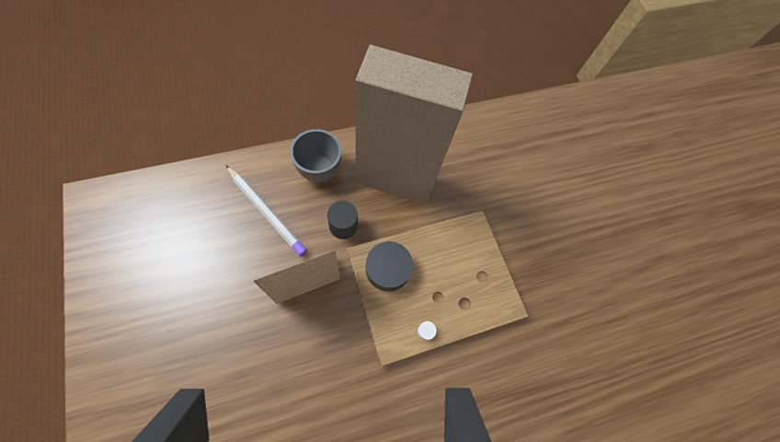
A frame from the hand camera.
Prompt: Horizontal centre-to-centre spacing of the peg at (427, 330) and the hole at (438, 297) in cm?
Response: Around 3.3 cm.

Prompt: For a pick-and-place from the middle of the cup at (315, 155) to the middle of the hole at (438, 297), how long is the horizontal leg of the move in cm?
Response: Around 17.6 cm.

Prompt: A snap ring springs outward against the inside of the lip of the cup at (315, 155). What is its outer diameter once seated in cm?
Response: Around 4.3 cm.

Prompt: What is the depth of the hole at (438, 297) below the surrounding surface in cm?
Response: Around 0.6 cm.

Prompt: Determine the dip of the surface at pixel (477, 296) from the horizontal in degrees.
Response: Around 0°.

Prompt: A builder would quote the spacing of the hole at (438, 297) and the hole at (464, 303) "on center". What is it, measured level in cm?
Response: Around 2.5 cm.

